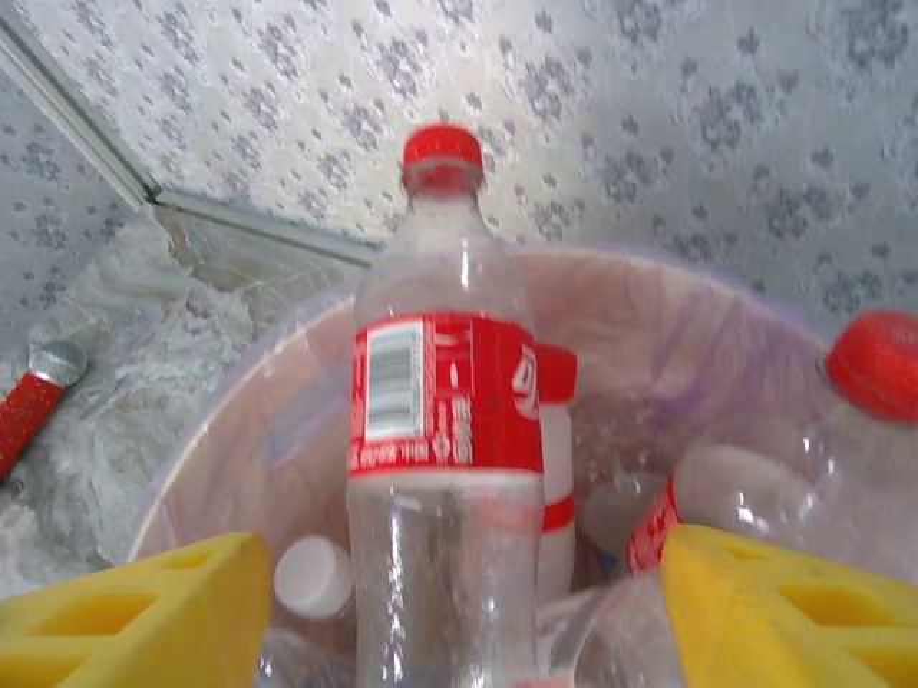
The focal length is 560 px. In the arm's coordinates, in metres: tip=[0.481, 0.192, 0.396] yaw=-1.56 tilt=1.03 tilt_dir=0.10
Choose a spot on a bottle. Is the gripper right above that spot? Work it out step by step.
Bottle: at (445, 462)
Going straight down, the gripper lands at: (506, 614)
Offset right in the picture ≈ -0.013 m
Offset up in the picture ≈ 0.035 m
Picture right, in the arm's axes = (cos(yaw), sin(yaw)) = (cos(-1.56), sin(-1.56)) = (0.011, -1.000)
Picture up, in the arm's axes = (-sin(yaw), cos(yaw)) = (1.000, 0.011)
Move = offset right * picture right + offset up * picture up = -0.013 * (0.011, -1.000) + 0.035 * (1.000, 0.011) = (0.035, 0.013) m
New position = tip + move = (0.481, 0.192) + (0.035, 0.013) = (0.516, 0.205) m
Length of the move = sqrt(0.035^2 + 0.013^2) = 0.037 m
Lined up (within 0.02 m)? 0.037 >= 0.02, so no
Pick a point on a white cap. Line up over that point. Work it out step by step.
White cap: at (313, 579)
Going straight down, the gripper lands at: (506, 614)
Offset right in the picture ≈ -0.088 m
Offset up in the picture ≈ 0.026 m
Picture right, in the arm's axes = (cos(yaw), sin(yaw)) = (cos(-1.56), sin(-1.56)) = (0.011, -1.000)
Picture up, in the arm's axes = (-sin(yaw), cos(yaw)) = (1.000, 0.011)
Move = offset right * picture right + offset up * picture up = -0.088 * (0.011, -1.000) + 0.026 * (1.000, 0.011) = (0.025, 0.088) m
New position = tip + move = (0.481, 0.192) + (0.025, 0.088) = (0.506, 0.280) m
Length of the move = sqrt(0.025^2 + 0.088^2) = 0.091 m
Lined up already (within 0.02 m)? 0.091 >= 0.02, so no
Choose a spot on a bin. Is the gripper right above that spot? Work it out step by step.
Bin: at (680, 343)
Going straight down, the gripper lands at: (506, 614)
Offset right in the picture ≈ 0.074 m
Offset up in the picture ≈ 0.104 m
Picture right, in the arm's axes = (cos(yaw), sin(yaw)) = (cos(-1.56), sin(-1.56)) = (0.011, -1.000)
Picture up, in the arm's axes = (-sin(yaw), cos(yaw)) = (1.000, 0.011)
Move = offset right * picture right + offset up * picture up = 0.074 * (0.011, -1.000) + 0.104 * (1.000, 0.011) = (0.105, -0.073) m
New position = tip + move = (0.481, 0.192) + (0.105, -0.073) = (0.586, 0.119) m
Length of the move = sqrt(0.105^2 + (-0.073)^2) = 0.128 m
Lined up (within 0.02 m)? 0.128 >= 0.02, so no
